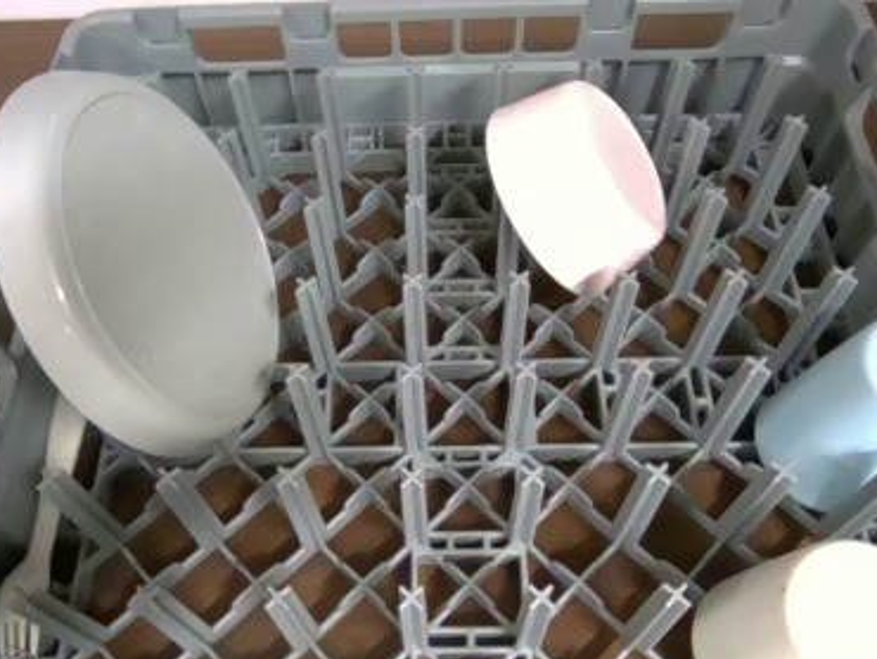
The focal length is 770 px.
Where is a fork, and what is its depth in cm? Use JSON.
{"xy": [39, 558], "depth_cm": 38.8}
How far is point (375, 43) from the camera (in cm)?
51.4
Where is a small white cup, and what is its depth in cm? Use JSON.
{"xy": [828, 629], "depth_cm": 28.2}
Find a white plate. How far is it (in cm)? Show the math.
Pixel: (126, 257)
Edge pixels: (27, 81), (229, 430)
Size in pixels = √((229 − 27)² + (430 − 81)²) = 403 px
Physical size ≈ 16.9 cm
Depth = focal length × physical size ÷ size in pixels = 770 × 16.9 ÷ 403 = 32.3 cm
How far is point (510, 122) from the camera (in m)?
0.410
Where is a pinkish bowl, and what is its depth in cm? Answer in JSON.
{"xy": [572, 183], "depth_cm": 39.6}
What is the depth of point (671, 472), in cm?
42.5
